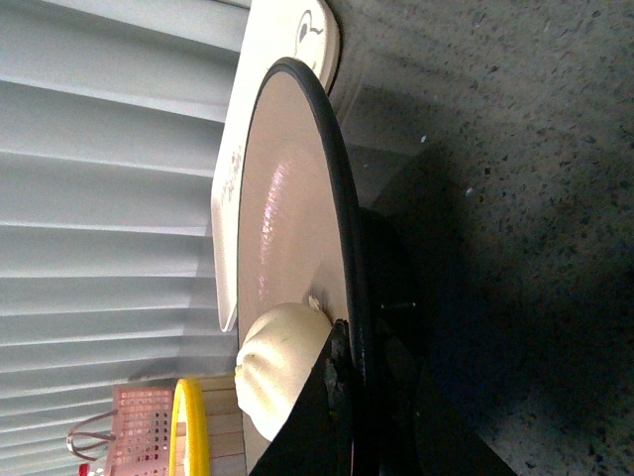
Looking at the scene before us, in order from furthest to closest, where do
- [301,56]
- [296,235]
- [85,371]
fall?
[85,371]
[301,56]
[296,235]

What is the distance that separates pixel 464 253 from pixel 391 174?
6.2 cm

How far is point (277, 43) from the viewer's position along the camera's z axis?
372mm

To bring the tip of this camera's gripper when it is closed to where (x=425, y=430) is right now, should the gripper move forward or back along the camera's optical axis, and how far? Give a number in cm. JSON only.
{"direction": "back", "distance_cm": 3.8}

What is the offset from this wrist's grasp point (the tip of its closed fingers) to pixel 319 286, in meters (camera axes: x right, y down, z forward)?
(-0.007, -0.003, 0.078)

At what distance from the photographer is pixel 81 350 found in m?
1.01

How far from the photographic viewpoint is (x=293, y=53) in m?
0.33

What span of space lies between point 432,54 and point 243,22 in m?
0.41

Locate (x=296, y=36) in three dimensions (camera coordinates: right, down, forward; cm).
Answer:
(-1.7, -17.0, 32.3)

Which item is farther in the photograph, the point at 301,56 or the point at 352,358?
the point at 301,56

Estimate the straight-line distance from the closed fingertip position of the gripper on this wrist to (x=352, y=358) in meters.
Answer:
0.02

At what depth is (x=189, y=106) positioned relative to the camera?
559 mm

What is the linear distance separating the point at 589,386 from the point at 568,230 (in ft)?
0.14

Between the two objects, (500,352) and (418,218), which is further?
(418,218)

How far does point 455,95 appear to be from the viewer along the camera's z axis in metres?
0.15

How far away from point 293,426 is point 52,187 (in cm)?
72.2

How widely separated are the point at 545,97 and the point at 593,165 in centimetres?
2.7

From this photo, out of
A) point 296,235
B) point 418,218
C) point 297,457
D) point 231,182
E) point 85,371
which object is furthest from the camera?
point 85,371

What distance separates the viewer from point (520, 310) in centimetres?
12.2

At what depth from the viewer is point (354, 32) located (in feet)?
0.77

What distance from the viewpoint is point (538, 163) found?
4.68 inches

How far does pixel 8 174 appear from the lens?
23.66 inches

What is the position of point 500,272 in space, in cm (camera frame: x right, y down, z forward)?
(6.0, 1.0, 13.0)

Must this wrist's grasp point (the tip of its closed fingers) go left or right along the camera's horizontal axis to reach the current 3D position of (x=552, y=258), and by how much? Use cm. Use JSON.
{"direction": "right", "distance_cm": 6.0}

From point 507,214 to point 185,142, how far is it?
1.927 feet

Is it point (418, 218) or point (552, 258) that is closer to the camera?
point (552, 258)

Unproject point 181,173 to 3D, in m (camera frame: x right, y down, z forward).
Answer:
(-0.226, -0.116, 0.657)
